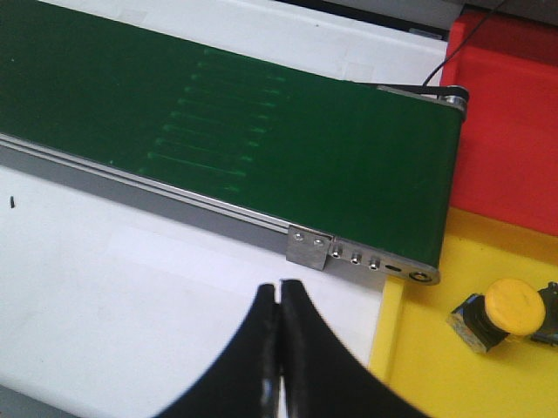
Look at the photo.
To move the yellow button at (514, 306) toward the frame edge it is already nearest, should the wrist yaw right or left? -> left
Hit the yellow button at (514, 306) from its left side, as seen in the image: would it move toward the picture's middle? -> no
